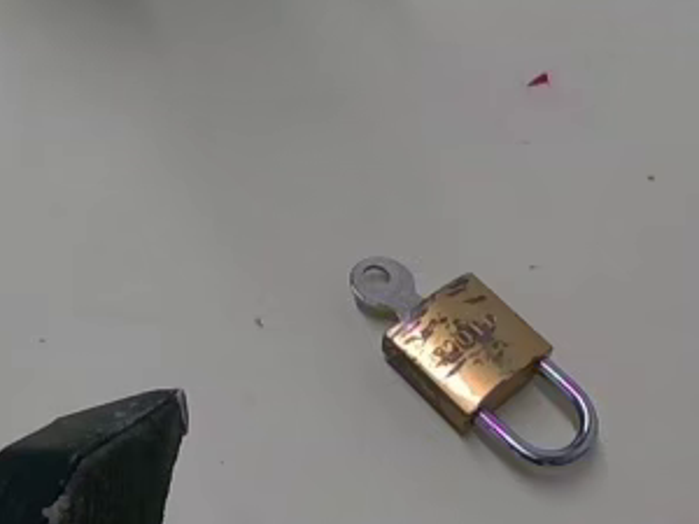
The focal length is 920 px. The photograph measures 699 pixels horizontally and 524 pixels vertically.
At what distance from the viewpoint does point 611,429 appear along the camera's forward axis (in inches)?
6.71

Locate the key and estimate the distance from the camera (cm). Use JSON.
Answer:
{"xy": [378, 282], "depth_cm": 18.6}

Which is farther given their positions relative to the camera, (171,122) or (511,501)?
(171,122)

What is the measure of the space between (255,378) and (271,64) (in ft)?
0.27

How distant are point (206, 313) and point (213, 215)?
24 mm

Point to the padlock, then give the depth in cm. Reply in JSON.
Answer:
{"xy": [469, 345], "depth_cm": 17.2}

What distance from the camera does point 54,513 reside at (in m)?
0.07

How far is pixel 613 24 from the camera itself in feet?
0.77

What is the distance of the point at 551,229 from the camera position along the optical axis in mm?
197

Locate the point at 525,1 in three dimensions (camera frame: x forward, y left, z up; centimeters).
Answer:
(23.8, -4.5, 6.7)

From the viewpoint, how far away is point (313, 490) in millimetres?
160

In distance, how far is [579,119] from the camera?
0.21 metres

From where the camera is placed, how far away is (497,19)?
23.3 centimetres

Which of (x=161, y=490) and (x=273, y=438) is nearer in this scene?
(x=161, y=490)

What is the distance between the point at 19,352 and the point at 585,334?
109 mm

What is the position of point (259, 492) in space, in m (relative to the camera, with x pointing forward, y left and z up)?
(0.158, 0.015, -0.040)

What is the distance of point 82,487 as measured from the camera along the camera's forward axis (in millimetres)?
74
